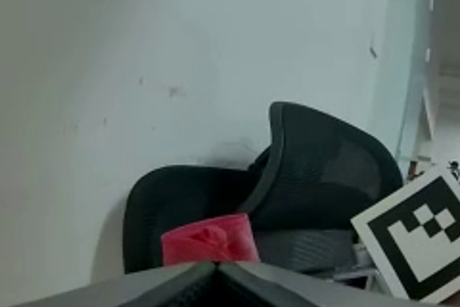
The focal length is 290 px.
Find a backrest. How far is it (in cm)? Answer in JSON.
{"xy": [328, 169], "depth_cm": 39.8}
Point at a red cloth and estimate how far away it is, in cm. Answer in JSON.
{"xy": [225, 238], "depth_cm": 20.7}
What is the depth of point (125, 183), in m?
0.307
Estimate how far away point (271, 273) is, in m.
0.096
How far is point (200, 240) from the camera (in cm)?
20.1
